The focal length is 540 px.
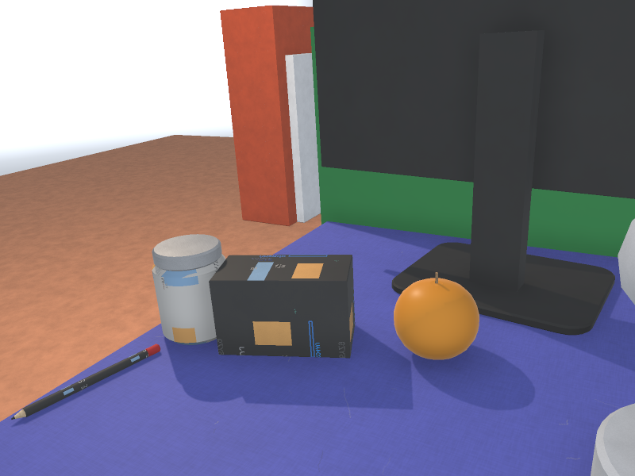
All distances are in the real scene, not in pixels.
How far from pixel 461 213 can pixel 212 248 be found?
0.402 meters

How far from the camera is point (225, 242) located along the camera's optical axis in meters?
2.766

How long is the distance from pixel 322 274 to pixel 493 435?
0.643ft

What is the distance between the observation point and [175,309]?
1.739 feet

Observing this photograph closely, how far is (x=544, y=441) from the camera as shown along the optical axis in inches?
15.46

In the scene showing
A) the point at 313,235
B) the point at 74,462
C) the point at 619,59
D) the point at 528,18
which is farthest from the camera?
the point at 313,235

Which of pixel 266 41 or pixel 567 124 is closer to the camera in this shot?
pixel 567 124

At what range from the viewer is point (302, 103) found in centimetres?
281.6

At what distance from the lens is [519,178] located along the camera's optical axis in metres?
0.559

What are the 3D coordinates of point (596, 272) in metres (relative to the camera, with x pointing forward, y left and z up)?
(0.633, -0.326, -0.040)

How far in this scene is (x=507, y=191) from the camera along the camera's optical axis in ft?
1.872

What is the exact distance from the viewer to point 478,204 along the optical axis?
0.594 meters

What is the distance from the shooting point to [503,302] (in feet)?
1.889

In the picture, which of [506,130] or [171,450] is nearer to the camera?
[171,450]

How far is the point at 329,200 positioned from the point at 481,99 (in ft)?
1.215

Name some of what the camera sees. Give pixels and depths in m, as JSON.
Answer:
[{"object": "jar", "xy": [186, 286], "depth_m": 0.521}, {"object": "box", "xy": [284, 305], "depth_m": 0.499}, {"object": "pen", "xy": [86, 382], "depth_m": 0.485}, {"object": "monitor", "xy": [488, 128], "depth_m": 0.562}]

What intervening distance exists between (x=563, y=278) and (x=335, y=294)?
0.299 metres

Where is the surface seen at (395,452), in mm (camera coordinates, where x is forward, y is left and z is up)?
(391, -56, -155)
